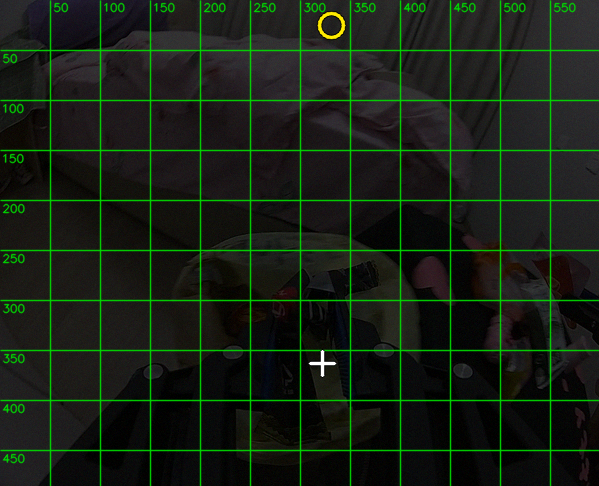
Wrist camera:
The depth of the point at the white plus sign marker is 0.247 metres.
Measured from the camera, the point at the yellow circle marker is 1.629 metres away.
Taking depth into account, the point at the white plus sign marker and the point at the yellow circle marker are 2.405 metres apart.
